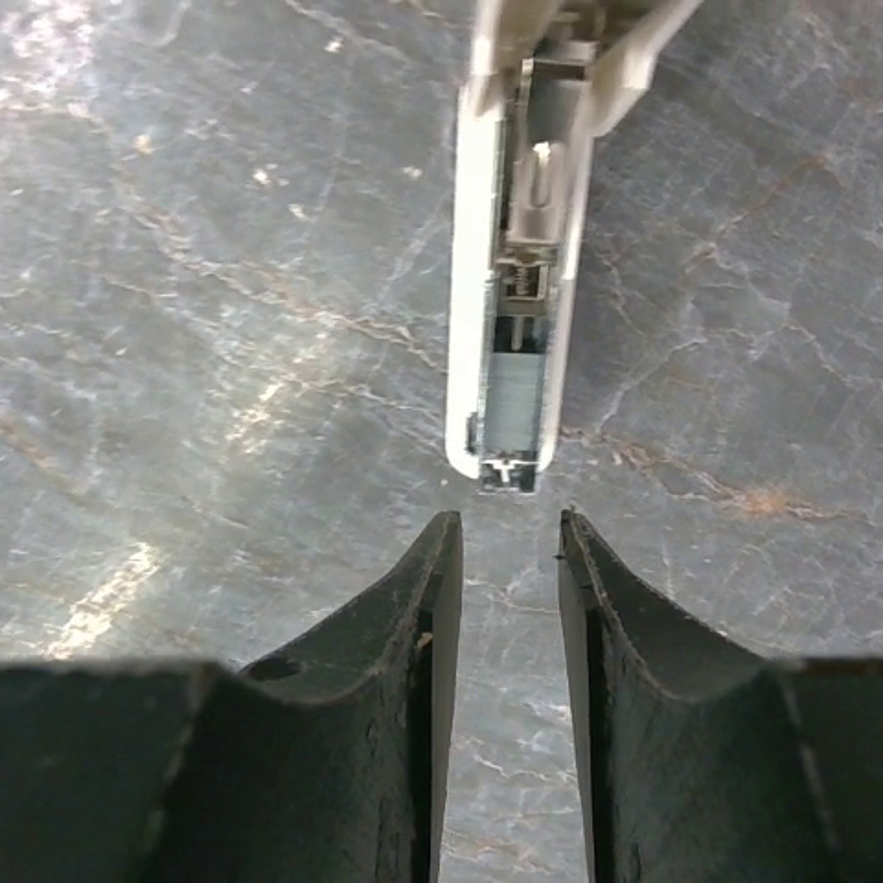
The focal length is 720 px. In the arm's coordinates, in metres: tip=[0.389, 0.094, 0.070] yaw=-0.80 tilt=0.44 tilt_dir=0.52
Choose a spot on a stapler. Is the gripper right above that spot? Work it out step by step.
Stapler: at (561, 68)
Where the gripper would land: (493, 461)
Error right in the image ≈ 0.011 m
Error up in the image ≈ 0.085 m
Image right, in the arm's axes = (cos(yaw), sin(yaw)) = (cos(-0.80), sin(-0.80)) = (0.697, -0.717)
Image up, in the arm's axes = (-sin(yaw), cos(yaw)) = (0.717, 0.697)
Move = error right × image right + error up × image up = 0.011 × (0.697, -0.717) + 0.085 × (0.717, 0.697) = (0.069, 0.051) m
Target = tip + move = (0.389, 0.094) + (0.069, 0.051) = (0.458, 0.145) m
Length of the move = √(0.069² + 0.051²) = 0.086 m
Lined up (within 0.02 m)? 0.086 ≥ 0.02, so no
